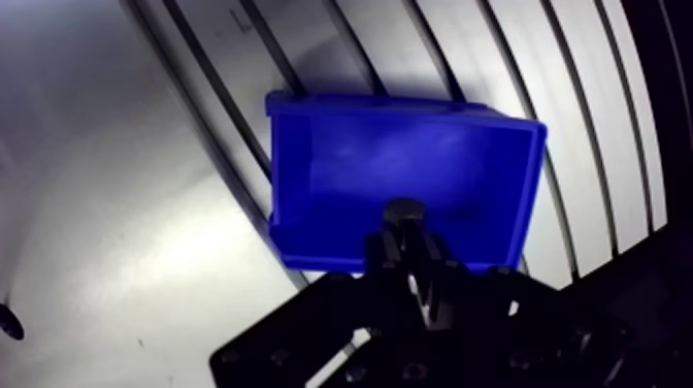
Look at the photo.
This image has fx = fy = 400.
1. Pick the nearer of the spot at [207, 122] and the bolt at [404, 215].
bolt at [404, 215]
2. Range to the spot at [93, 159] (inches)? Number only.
11.3
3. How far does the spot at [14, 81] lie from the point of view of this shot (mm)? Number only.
260
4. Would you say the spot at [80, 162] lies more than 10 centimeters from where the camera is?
yep
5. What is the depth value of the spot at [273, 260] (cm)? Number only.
31.4
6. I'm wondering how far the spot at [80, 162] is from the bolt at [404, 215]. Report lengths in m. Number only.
0.274
